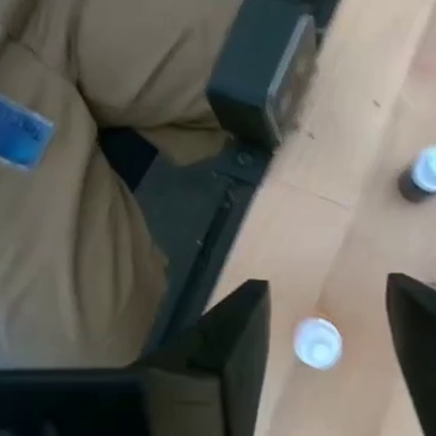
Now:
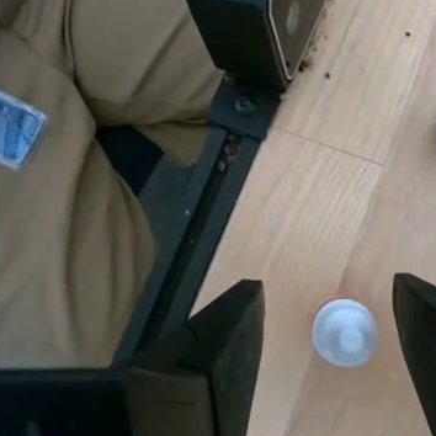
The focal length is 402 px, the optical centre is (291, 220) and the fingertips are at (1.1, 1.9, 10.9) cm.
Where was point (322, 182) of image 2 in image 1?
[306, 220]
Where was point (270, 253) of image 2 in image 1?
[264, 274]
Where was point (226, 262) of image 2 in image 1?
[230, 278]
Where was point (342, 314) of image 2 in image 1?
[316, 330]
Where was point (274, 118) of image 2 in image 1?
[267, 169]
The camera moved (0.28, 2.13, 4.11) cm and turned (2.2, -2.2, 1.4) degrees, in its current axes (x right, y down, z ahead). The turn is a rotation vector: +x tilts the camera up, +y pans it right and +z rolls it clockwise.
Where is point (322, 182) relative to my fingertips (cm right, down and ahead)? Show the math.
Match in image 1: (306, 220)
Lens distortion: small
With the camera's turn undone = (306, 220) rotated by (-2.2, 2.2, -1.4) degrees = (322, 235)
Disparity in y = 235 - 182 = 53 px
Pixels from centre = 235 - 220 = 15 px
Depth = (focal length * move down - pixels from centre * move ahead) / disparity = (402 * 2.13 - 15 * 4.11) / 53 = (856.26 - 61.65) / 53 = 794.61 / 53 = 15.0 cm
Right of the camera = (x - centre x) * depth / focal length = (322 - 291) * 15.0 / 402 = 1.2 cm
Down from the camera = (y - centre y) * depth / focal length = (182 - 220) * 15.0 / 402 = -1.4 cm
Offset = (right, down, depth) - fingertips = (1.2, -1.4, 15.0) - (1.1, 1.9, 10.9) = (0.1, -3.3, 4.1) cm
Between the fingers? no
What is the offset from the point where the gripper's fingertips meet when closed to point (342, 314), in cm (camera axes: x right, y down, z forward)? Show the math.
Match in image 1: (316, 330)
Lens distortion: small
With the camera's turn undone = (316, 330) rotated by (-2.2, 2.2, -1.4) degrees = (335, 346)
Disparity in y = 346 - 314 = 32 px
Pixels from centre = 346 - 220 = 126 px
Depth = (focal length * move down - pixels from centre * move ahead) / disparity = (402 * 2.13 - 126 * 4.11) / 32 = (856.26 - 517.86) / 32 = 338.4 / 32 = 10.6 cm
Right of the camera = (x - centre x) * depth / focal length = (342 - 291) * 10.6 / 402 = 1.3 cm
Down from the camera = (y - centre y) * depth / focal length = (314 - 220) * 10.6 / 402 = 2.5 cm
Offset = (right, down, depth) - fingertips = (1.3, 2.5, 10.6) - (1.1, 1.9, 10.9) = (0.2, 0.6, -0.3) cm
Between the fingers? yes
